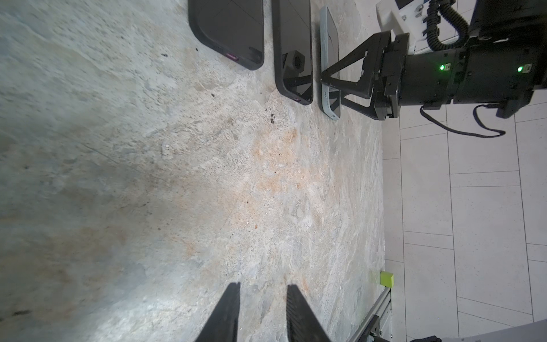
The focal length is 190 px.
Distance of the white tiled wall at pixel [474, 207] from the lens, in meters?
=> Somewhere near 0.579 meters.
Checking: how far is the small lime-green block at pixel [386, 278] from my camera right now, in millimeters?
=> It's 565 millimeters away.
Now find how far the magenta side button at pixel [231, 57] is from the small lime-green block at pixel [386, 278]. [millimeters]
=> Around 666 millimeters, point to point.
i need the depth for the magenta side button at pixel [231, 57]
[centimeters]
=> Roughly 17.0 centimeters.
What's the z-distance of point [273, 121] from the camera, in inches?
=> Roughly 8.6 inches from the viewpoint.
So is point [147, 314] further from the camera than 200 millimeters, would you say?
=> No.
